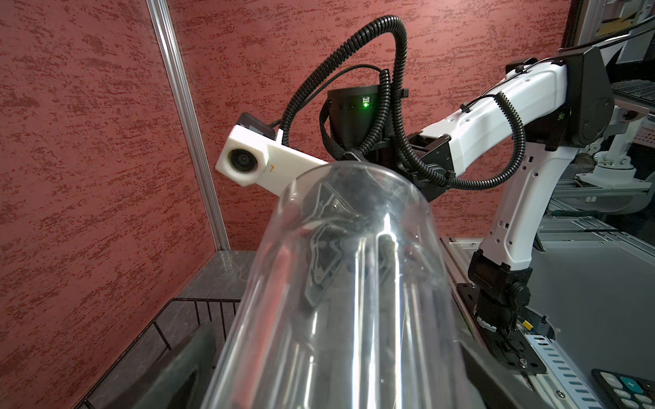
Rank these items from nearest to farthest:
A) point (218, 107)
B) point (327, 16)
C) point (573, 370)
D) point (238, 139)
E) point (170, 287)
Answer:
point (238, 139), point (573, 370), point (327, 16), point (170, 287), point (218, 107)

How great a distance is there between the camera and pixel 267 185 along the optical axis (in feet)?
0.621

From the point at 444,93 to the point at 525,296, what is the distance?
1.582 ft

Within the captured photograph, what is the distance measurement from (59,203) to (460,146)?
24.94 inches

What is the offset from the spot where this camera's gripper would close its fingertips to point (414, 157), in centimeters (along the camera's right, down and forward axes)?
(9.4, -9.5, 14.7)

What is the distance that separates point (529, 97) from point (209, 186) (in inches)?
32.01

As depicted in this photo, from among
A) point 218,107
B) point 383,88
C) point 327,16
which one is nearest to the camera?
point 383,88

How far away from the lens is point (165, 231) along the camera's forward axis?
0.622 metres

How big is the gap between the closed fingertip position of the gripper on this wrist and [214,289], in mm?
647

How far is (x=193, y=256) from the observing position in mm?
729

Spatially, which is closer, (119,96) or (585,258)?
(119,96)

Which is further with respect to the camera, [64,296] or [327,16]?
[327,16]

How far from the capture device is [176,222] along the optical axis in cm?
66.5

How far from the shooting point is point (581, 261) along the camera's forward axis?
606mm

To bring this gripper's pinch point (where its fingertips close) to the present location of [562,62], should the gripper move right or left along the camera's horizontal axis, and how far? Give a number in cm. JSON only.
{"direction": "right", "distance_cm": 29.4}

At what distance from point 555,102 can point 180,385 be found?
1.441ft

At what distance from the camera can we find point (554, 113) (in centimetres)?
31.0

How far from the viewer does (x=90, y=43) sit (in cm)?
45.4

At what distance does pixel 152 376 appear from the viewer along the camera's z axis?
0.218 feet

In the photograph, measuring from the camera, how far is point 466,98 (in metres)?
0.615

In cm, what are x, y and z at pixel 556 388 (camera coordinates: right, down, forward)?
(36.4, 27.3, 36.0)

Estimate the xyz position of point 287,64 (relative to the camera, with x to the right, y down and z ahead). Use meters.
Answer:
(-0.105, -0.359, 0.635)

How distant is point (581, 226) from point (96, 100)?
1358mm

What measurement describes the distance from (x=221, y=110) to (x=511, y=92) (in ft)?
2.291

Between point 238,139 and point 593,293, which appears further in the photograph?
point 593,293

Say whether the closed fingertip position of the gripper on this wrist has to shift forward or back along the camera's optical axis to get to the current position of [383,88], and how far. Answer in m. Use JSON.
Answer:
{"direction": "forward", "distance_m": 0.124}

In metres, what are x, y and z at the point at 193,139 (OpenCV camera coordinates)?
(-0.410, -0.186, 0.717)
